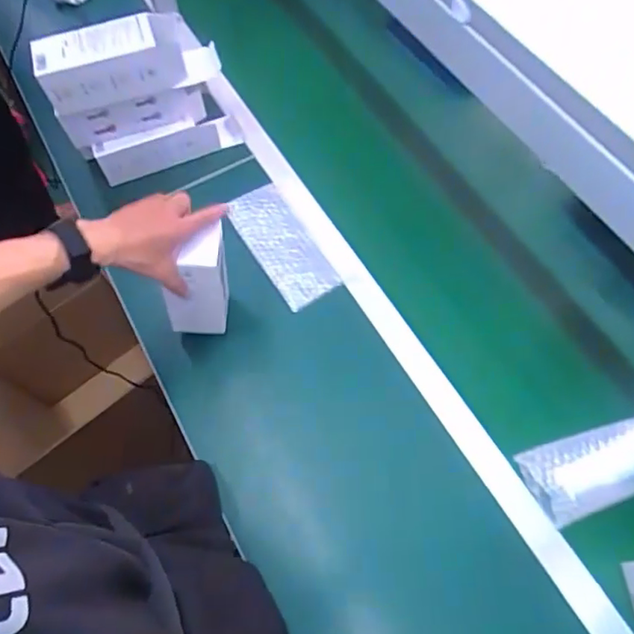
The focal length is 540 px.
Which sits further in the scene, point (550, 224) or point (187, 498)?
point (550, 224)

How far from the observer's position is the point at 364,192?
1.643 meters

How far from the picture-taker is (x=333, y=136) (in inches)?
60.70

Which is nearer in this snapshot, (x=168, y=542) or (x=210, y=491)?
(x=168, y=542)

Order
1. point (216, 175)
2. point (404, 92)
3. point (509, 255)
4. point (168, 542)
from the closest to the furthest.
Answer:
1. point (168, 542)
2. point (509, 255)
3. point (216, 175)
4. point (404, 92)

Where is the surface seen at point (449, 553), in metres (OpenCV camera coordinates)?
(0.175, 0.313, 0.713)

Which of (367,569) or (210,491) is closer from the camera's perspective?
(210,491)

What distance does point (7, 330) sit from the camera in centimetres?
107.4

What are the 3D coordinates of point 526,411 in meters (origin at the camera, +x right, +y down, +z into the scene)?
(0.268, 0.121, 0.692)

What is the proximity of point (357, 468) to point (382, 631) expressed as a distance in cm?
20.6

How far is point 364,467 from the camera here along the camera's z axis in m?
0.735

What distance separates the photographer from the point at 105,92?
2.485ft

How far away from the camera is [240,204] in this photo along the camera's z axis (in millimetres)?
847

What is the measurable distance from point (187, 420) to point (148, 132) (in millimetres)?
452

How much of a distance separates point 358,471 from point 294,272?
0.977ft

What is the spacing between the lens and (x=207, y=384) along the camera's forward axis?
740 millimetres

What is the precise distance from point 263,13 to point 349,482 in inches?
42.35

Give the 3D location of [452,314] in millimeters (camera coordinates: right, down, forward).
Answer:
(191, -4, 760)

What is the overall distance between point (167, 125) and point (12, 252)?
1.428ft

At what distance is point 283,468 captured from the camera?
2.381 ft

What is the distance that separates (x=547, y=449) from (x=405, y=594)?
268mm

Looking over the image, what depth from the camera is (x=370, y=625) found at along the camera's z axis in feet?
2.303

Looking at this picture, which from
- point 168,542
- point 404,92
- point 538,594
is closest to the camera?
point 168,542
